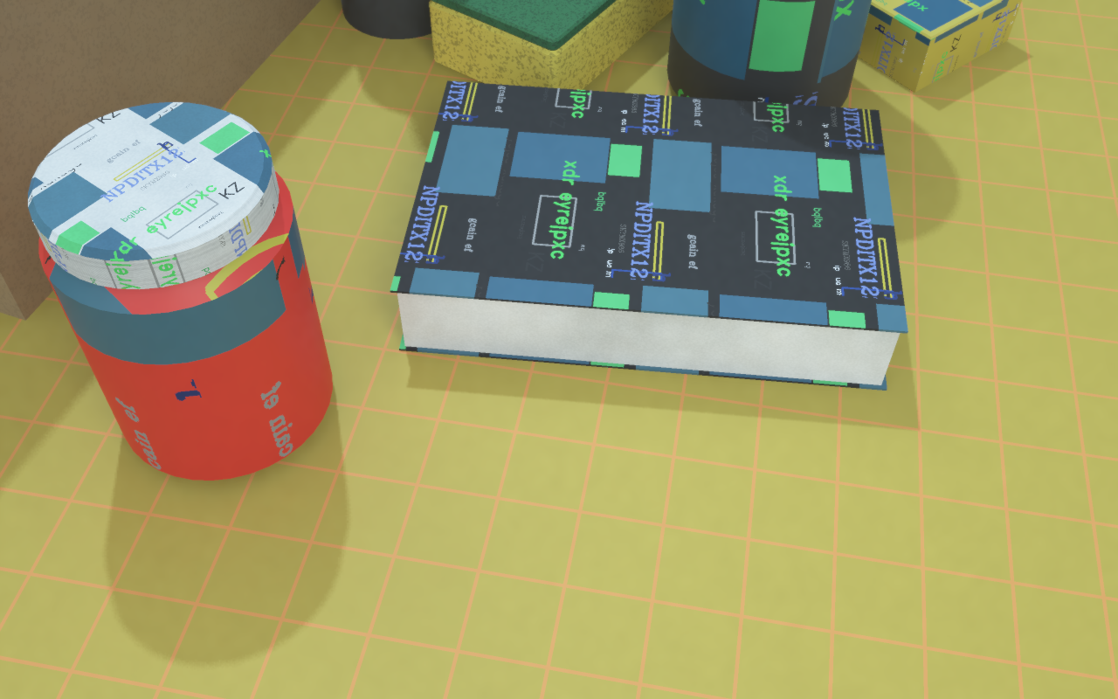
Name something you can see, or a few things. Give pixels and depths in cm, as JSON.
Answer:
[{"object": "jar", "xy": [185, 286], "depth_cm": 31.6}]

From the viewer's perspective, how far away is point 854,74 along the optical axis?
536 mm

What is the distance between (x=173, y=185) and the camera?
319mm

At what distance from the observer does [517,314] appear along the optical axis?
0.403 metres

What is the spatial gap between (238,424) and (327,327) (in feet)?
0.259

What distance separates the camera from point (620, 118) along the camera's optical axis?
46.1 centimetres

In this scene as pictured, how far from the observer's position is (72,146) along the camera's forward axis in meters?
0.330

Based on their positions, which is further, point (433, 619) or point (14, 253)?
point (14, 253)

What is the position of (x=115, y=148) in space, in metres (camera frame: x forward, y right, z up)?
(0.330, -0.129, 0.059)

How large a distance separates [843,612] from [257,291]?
0.204m

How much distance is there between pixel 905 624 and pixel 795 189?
0.556 ft

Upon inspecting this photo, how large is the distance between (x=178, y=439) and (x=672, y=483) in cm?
16.3

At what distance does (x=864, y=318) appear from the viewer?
39.1 cm

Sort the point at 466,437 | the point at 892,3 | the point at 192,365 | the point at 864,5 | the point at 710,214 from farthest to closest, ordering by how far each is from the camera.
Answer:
the point at 892,3, the point at 864,5, the point at 710,214, the point at 466,437, the point at 192,365

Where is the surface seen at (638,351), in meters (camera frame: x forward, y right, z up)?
(0.412, 0.029, -0.001)

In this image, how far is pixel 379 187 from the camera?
1.580ft

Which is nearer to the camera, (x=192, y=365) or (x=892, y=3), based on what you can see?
(x=192, y=365)

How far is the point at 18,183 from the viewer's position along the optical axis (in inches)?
16.04
